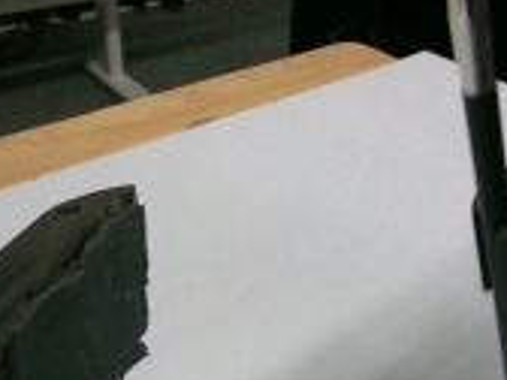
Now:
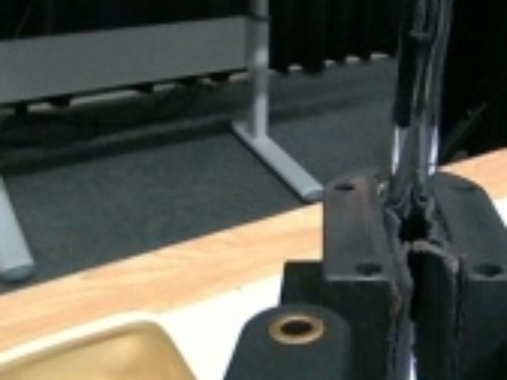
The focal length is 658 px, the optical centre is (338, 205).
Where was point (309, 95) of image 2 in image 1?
[169, 30]
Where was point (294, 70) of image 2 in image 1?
[151, 7]
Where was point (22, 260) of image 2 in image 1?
out of view
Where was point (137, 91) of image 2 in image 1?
out of view
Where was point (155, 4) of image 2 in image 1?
out of view
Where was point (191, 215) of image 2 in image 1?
hidden
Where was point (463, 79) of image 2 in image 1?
[319, 1]
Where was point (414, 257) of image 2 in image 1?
on the gripper
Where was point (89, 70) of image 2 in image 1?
out of view
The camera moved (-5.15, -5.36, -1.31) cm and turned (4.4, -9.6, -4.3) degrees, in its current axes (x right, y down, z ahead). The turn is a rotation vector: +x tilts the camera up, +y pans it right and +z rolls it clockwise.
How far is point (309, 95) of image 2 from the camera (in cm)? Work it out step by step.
In image 1: (169, 30)
Lens distortion: small
Corrected for the turn = (169, 30) rotated by (-4.4, 9.6, 4.3) degrees = (296, 79)
Disparity in y = 79 - 95 = -16 px
Pixels from centre = 79 - 205 = -126 px
Depth = (focal length * move down - pixels from centre * move ahead) / disparity = (658 * (-5.36) - (-126) * (-1.31)) / (-16) = (-3526.88 - 165.06) / (-16) = -3691.94 / (-16) = 230.7 cm
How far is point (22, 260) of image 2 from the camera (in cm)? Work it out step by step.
In image 1: out of view, so can't triangulate
Depth ~ 139.0 cm
